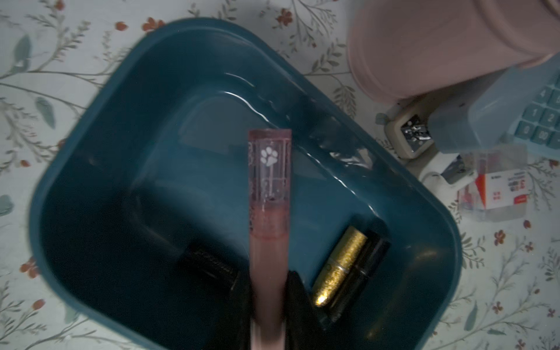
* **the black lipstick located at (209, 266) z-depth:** 6 inches
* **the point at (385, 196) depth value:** 7 inches
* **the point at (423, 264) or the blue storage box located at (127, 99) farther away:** the point at (423, 264)
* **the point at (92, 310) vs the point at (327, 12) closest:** the point at (92, 310)
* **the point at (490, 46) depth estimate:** 4 inches
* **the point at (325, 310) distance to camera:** 7 inches
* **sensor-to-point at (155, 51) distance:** 4 inches
